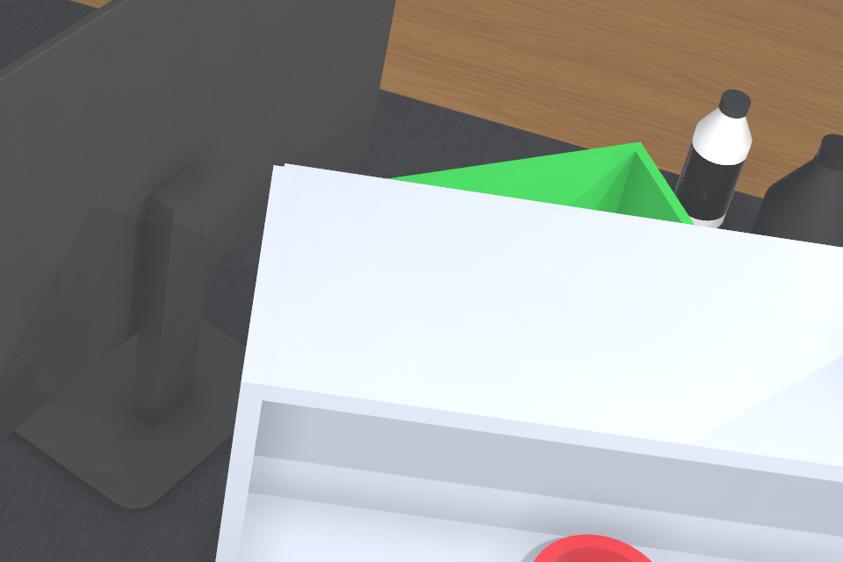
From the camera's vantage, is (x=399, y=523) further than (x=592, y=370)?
Yes

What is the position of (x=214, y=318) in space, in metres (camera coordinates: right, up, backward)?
(-0.197, -0.036, -1.899)

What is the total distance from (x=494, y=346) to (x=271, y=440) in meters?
0.289

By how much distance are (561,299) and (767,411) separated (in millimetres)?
130

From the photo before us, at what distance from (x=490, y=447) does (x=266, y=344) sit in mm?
303

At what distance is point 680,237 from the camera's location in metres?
1.165

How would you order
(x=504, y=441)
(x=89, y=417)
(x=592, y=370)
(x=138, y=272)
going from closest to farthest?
1. (x=592, y=370)
2. (x=504, y=441)
3. (x=138, y=272)
4. (x=89, y=417)

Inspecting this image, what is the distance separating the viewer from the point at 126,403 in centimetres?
179.4

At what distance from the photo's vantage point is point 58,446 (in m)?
1.747

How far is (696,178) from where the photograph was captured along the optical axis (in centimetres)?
205.5

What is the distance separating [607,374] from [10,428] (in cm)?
69.0

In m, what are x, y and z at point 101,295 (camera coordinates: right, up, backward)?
(-0.260, -0.012, -1.621)

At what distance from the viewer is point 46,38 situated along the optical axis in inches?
84.62

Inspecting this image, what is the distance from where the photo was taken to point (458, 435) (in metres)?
1.310

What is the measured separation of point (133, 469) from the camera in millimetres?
1743

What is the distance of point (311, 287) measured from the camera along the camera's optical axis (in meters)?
1.088

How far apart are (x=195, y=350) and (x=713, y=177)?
0.596 meters

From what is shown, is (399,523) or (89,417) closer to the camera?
(399,523)

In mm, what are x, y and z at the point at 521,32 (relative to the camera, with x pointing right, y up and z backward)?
(178, 444, -3555)

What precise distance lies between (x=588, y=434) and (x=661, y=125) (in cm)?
243.2

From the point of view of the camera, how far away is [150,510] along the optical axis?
172.7 centimetres

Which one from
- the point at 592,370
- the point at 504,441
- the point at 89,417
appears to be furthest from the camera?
the point at 89,417
